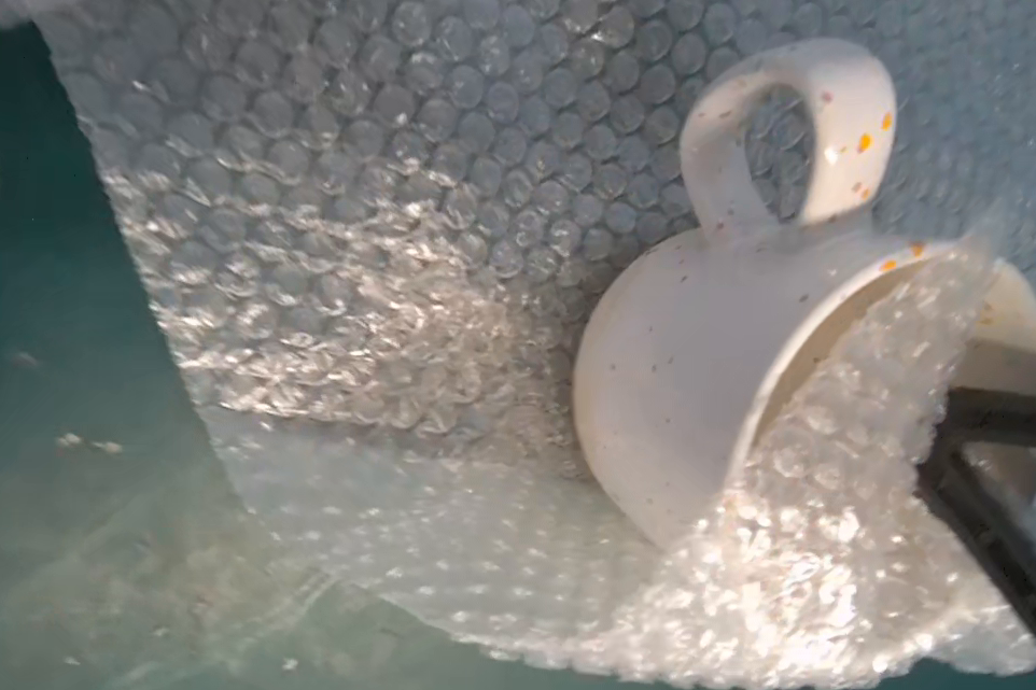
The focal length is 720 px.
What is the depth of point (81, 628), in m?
0.20
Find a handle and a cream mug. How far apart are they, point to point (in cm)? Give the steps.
Handle: at (833, 73), depth ≈ 14.1 cm
Cream mug: at (717, 320), depth ≈ 15.9 cm
Difference across the image ≈ 4.7 cm
Depth difference = 15.9 - 14.1 = 1.8 cm
Total distance = √(difference across the image² + depth difference²) = √(4.7² + 1.8²) = 5.0 cm
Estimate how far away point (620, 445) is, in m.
0.19
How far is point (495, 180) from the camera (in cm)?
19.5
